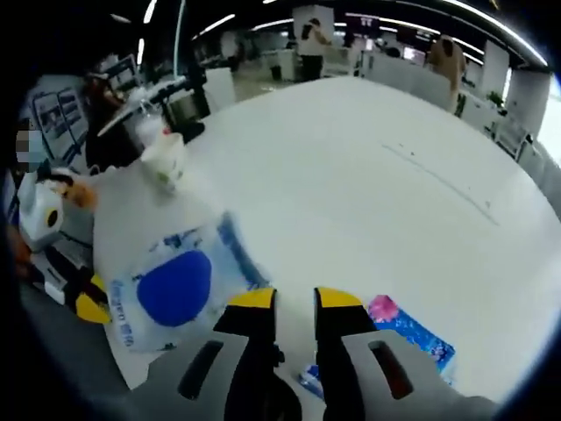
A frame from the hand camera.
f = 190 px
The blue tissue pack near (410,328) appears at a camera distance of 12 cm.
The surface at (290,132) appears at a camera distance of 35 cm.
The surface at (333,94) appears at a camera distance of 53 cm.
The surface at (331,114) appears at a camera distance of 41 cm.
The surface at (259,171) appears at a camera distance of 28 cm.
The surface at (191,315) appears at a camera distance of 14 cm.
